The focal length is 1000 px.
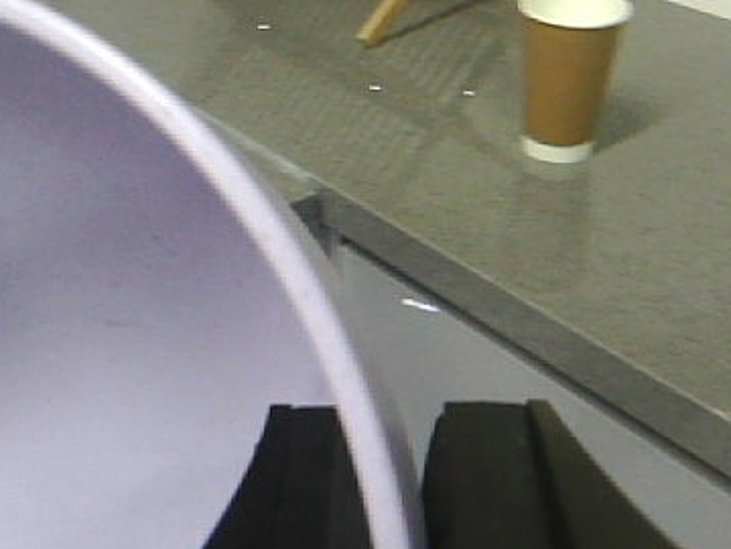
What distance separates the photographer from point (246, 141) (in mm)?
885

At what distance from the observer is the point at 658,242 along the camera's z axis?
75.7 centimetres

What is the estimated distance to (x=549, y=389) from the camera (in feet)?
2.38

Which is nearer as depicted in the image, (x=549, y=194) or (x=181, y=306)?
(x=181, y=306)

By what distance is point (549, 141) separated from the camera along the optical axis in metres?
0.85

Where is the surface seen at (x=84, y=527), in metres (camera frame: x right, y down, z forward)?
(-0.042, 0.038, 0.157)

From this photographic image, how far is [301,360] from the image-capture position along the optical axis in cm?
13.7

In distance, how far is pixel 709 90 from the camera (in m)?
0.98

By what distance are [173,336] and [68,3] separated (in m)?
1.10

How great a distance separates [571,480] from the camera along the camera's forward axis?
9.6 centimetres

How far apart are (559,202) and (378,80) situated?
0.28 metres

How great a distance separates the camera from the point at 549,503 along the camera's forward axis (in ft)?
0.31

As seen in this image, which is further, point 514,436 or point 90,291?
point 90,291

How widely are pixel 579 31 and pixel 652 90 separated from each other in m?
0.24

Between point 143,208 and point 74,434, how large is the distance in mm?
40

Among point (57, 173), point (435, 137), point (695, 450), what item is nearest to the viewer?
point (57, 173)

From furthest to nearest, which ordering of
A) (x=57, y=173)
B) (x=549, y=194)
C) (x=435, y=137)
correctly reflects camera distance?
(x=435, y=137) > (x=549, y=194) > (x=57, y=173)

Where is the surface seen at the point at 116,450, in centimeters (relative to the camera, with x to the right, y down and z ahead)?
(-3.7, 2.6, 15.6)

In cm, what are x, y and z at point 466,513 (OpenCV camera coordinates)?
(0.9, 2.2, 9.5)

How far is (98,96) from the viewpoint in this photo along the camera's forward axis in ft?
0.42

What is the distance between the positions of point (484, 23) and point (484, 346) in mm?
501

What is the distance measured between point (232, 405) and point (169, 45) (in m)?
0.97

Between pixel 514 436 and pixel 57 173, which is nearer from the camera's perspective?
pixel 514 436
